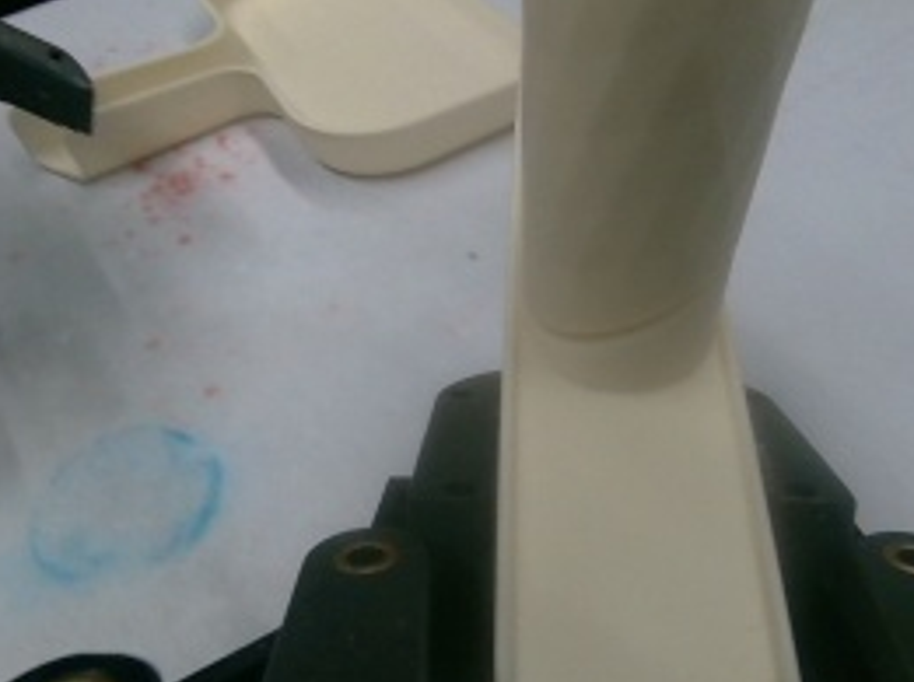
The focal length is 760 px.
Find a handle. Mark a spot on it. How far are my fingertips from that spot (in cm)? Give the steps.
Where the fingertips would meet: pixel (594, 460), depth: about 11.2 cm
Handle: pixel (166, 99), depth: about 26.5 cm
Forward = object depth - fingertip depth = 26.5 - 11.2 = 15.3 cm
Right of the fingertips: about -13.8 cm
Down from the fingertips: about -11.7 cm
Straight-line distance = sqrt(forward^2 + right^2 + down^2) = sqrt(15.3^2 + (-13.8)^2 + (-11.7)^2) = 23.7 cm
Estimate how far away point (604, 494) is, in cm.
8.1
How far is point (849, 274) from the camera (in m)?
0.214
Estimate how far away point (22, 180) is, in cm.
27.6
